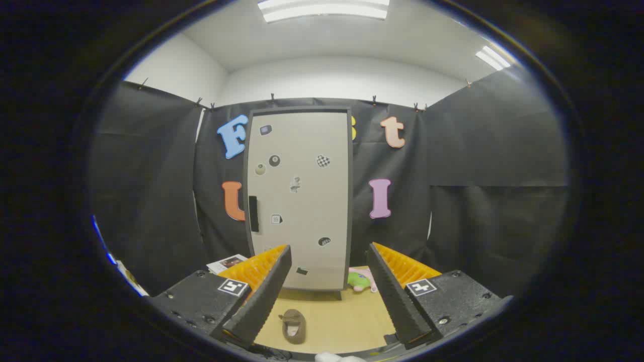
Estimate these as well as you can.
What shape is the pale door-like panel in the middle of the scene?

A tall upright rectangle

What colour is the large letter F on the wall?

The letter F is light blue.

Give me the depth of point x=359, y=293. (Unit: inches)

Around 25.2 inches.

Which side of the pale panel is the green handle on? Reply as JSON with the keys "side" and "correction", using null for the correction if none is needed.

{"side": "left", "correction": "The handle is black, not green."}

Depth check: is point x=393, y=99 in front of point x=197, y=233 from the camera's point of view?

No.

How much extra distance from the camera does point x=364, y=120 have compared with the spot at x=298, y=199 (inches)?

Around 26.1 inches.

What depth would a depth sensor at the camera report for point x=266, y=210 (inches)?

Around 21.0 inches.

